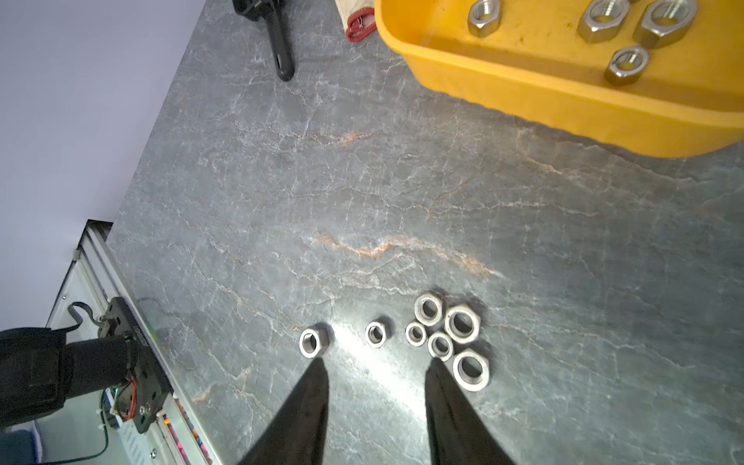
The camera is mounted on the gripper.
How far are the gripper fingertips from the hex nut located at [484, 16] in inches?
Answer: Roughly 10.2 inches
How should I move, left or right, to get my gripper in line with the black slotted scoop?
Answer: Left
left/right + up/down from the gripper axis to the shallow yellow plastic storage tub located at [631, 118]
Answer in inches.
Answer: 4.9 inches right; 3.0 inches up
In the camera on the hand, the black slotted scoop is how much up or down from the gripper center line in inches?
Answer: 4.4 inches up
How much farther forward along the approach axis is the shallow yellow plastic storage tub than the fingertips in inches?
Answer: Roughly 2.9 inches
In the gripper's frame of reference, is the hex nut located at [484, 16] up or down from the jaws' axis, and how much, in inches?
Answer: 5.4 inches up
